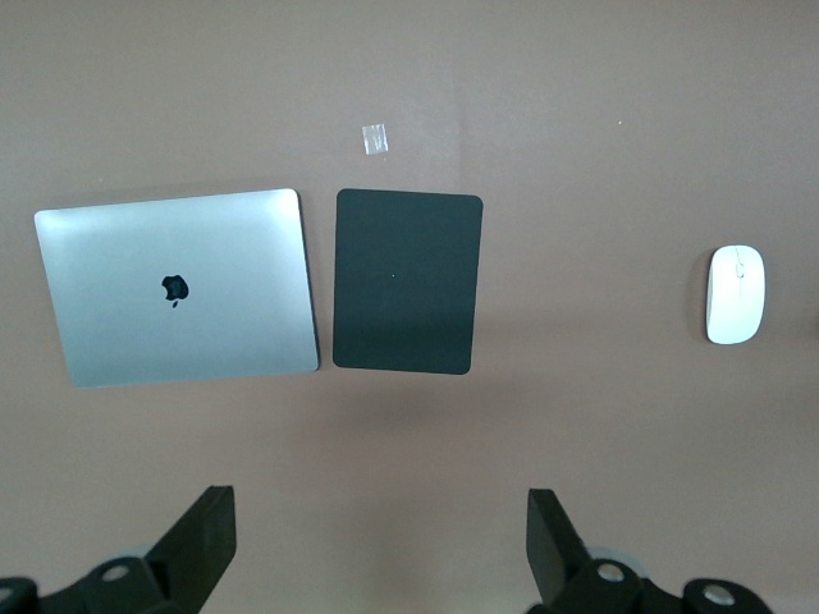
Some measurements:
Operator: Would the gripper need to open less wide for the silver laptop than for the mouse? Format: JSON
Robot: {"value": "no"}
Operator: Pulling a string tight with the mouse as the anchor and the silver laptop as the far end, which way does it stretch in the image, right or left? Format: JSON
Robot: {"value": "left"}
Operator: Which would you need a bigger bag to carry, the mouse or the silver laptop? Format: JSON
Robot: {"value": "the silver laptop"}
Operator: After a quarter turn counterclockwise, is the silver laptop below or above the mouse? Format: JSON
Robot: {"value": "below"}
